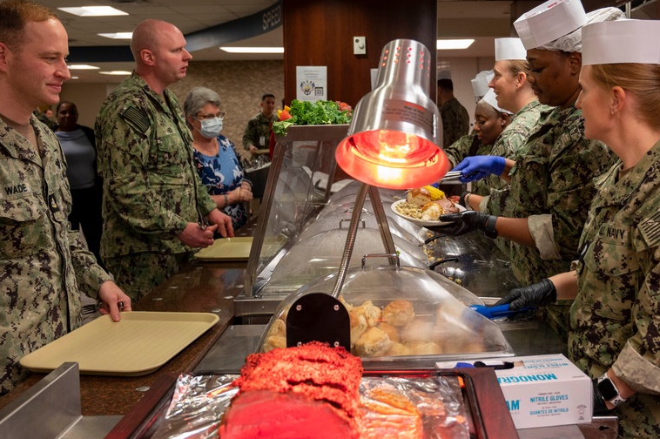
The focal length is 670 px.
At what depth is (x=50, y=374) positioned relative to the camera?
4.34ft

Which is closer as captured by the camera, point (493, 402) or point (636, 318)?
point (493, 402)

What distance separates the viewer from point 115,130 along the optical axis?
9.73ft

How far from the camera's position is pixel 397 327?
1597 mm

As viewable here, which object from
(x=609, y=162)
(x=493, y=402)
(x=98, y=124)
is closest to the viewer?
(x=493, y=402)

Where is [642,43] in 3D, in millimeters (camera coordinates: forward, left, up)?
(1745, -795, 447)

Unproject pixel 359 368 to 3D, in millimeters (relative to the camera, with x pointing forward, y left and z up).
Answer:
(1117, -48, -246)

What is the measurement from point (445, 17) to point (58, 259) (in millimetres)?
9882

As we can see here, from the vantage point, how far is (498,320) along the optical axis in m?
1.96

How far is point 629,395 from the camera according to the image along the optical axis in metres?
1.63

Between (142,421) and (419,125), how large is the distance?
2.00 feet

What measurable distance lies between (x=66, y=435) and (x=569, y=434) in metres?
1.00

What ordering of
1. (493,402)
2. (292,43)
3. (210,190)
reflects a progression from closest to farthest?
(493,402) < (210,190) < (292,43)

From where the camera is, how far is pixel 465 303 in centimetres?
170

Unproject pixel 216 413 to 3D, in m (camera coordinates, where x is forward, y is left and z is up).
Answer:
(1.10, 0.19, -0.32)

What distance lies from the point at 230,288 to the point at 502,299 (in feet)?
3.63

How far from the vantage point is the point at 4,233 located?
6.14ft

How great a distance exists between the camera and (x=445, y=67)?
8697 millimetres

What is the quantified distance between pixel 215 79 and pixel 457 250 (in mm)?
14721

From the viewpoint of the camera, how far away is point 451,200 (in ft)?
12.6

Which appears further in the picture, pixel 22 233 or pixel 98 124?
pixel 98 124

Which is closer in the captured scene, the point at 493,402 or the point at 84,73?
the point at 493,402

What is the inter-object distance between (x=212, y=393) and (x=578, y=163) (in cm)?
166
